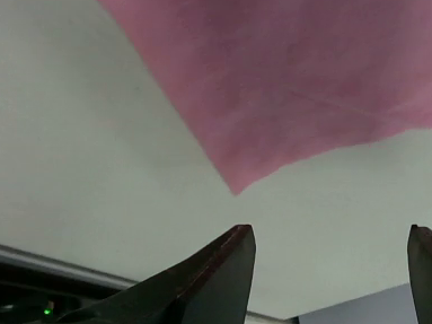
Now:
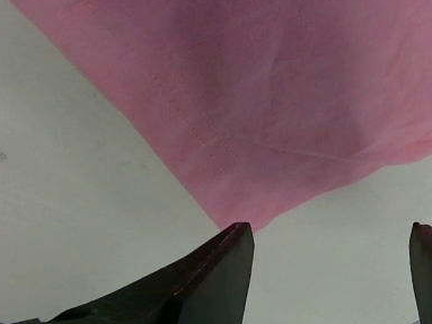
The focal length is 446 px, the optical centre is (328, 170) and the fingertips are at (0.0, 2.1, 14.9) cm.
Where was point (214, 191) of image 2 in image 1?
[216, 129]
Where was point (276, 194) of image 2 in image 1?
[288, 142]
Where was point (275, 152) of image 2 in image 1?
[295, 96]
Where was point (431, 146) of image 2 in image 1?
out of view
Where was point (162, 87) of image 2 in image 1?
out of view
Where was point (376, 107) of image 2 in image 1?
[419, 61]
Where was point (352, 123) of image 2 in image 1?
[388, 75]
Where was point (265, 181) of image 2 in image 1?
[277, 126]
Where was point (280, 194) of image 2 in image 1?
[292, 142]
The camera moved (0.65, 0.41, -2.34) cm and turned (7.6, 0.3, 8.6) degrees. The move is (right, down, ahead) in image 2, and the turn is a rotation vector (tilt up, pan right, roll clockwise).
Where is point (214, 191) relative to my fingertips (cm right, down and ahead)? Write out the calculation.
In image 1: (216, 129)
Lens distortion: small
With the camera's turn undone = (216, 129) rotated by (-7.6, -0.3, -8.6) degrees = (213, 205)
Shift in y = 205 - 191 = 14 px
Pixels from centre = 205 - 170 = 35 px
Depth = (focal length × move down - pixels from centre × move ahead) / shift = (446 × 0.41 - 35 × (-2.34)) / 14 = (182.86 - (-81.9)) / 14 = 264.76 / 14 = 18.9 cm
Right of the camera = (x - centre x) × depth / focal length = (214 - 328) × 18.9 / 446 = -4.8 cm
Down from the camera = (y - centre y) × depth / focal length = (191 - 170) × 18.9 / 446 = 0.9 cm
Offset = (right, down, depth) - fingertips = (-4.8, 0.9, 18.9) - (0.0, 2.1, 14.9) = (-4.8, -1.2, 4.0) cm
Would closing now pinch that exact spot? no
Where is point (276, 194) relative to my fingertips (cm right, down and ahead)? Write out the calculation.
In image 1: (288, 142)
Lens distortion: small
With the camera's turn undone = (288, 142) rotated by (-7.6, -0.3, -8.6) degrees = (286, 208)
Shift in y = 208 - 194 = 14 px
Pixels from centre = 208 - 170 = 38 px
Depth = (focal length × move down - pixels from centre × move ahead) / shift = (446 × 0.41 - 38 × (-2.34)) / 14 = (182.86 - (-88.92)) / 14 = 271.78 / 14 = 19.4 cm
Right of the camera = (x - centre x) × depth / focal length = (276 - 328) × 19.4 / 446 = -2.3 cm
Down from the camera = (y - centre y) × depth / focal length = (194 - 170) × 19.4 / 446 = 1.0 cm
Offset = (right, down, depth) - fingertips = (-2.3, 1.0, 19.4) - (0.0, 2.1, 14.9) = (-2.3, -1.1, 4.5) cm
Would closing now pinch that exact spot? no
